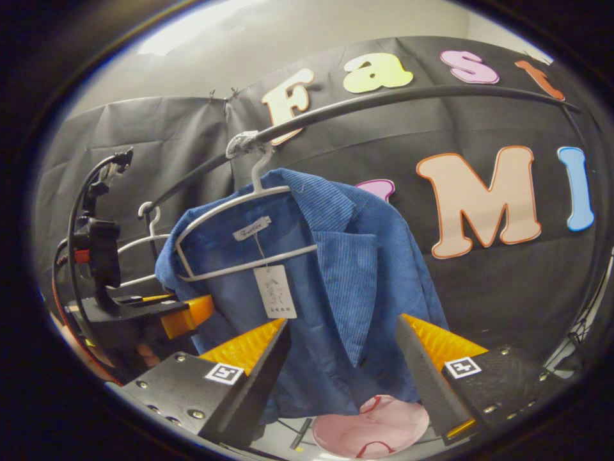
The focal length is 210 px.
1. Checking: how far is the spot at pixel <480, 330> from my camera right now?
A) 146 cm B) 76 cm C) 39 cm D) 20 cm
C
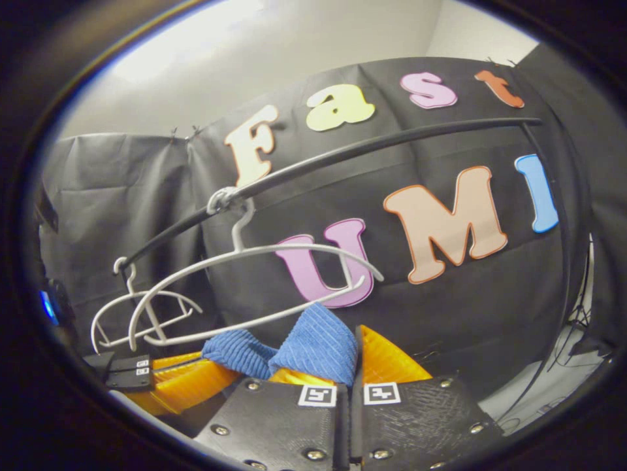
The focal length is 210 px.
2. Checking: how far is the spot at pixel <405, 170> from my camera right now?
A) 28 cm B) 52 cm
B
